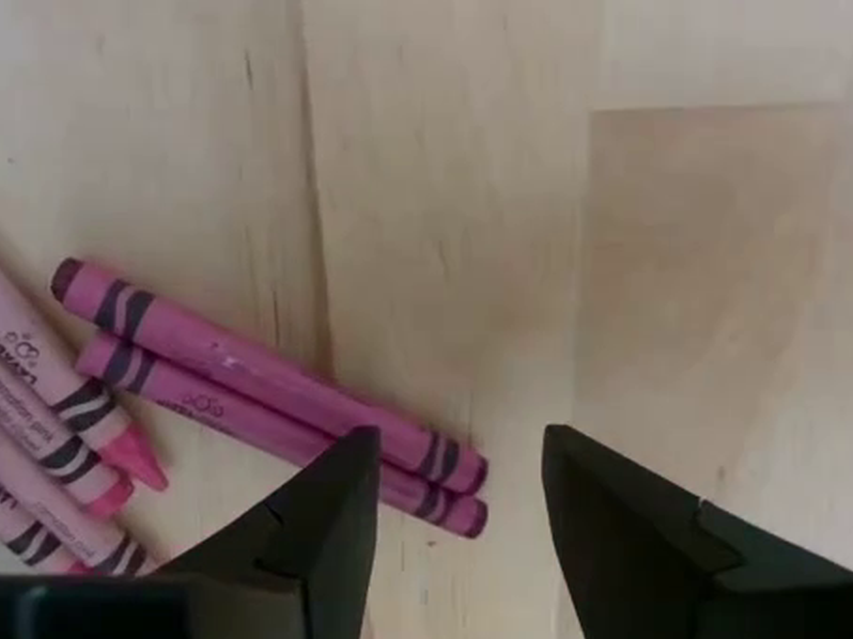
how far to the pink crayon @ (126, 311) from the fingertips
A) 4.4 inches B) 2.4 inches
B
